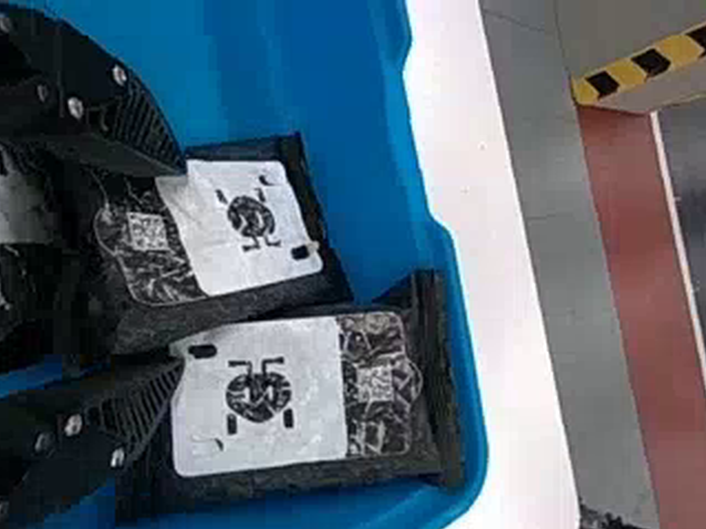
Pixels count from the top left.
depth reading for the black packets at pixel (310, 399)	0.18 m.
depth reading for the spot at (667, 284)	2.41 m.
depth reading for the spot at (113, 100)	0.14 m.
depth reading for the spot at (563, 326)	1.76 m.
